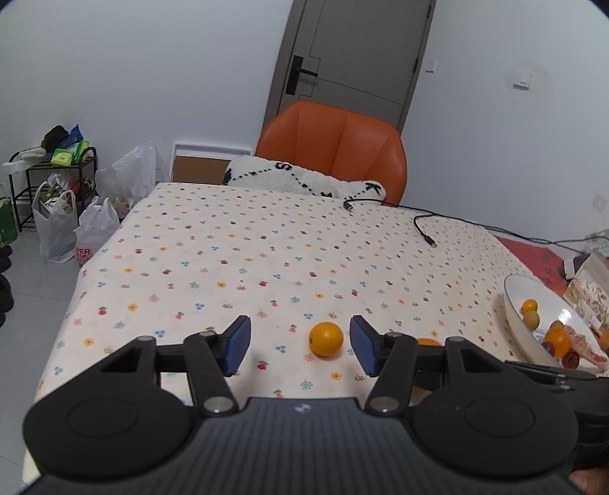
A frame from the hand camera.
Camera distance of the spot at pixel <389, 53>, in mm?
about 1348 millimetres

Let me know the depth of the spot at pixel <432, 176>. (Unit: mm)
about 1400 millimetres

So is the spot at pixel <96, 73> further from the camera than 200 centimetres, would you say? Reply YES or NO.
NO

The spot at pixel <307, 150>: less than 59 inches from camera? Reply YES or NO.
YES

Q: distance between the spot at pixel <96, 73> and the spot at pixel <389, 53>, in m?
about 1.730 metres

